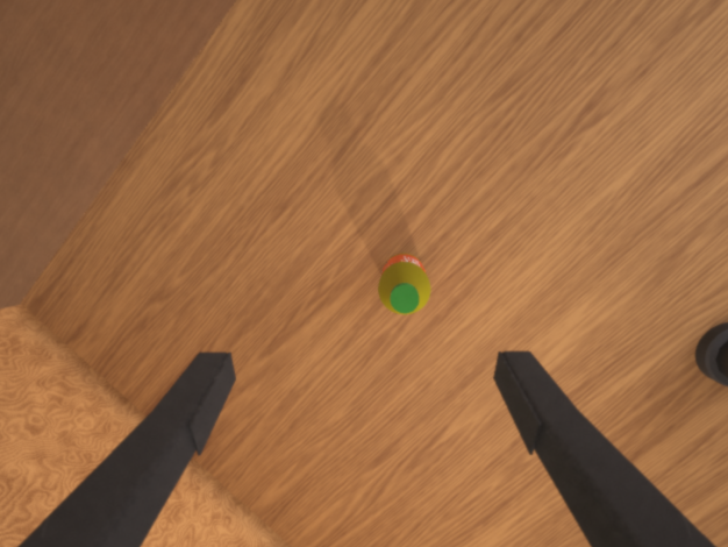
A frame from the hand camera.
Query: How far away from the viewer does the bottle at (x=404, y=291) sit, in cm? Digits only.
Result: 36.4
Query: How far away from the viewer does the surface at (x=354, y=137) sit, in cm? Digits only.
Result: 50.8
Query: How far away from the viewer does the surface at (x=130, y=397) sit, in cm? Digits only.
Result: 61.3
Query: How far away from the viewer does the surface at (x=401, y=205) sit, in cm? Digits only.
Result: 51.6
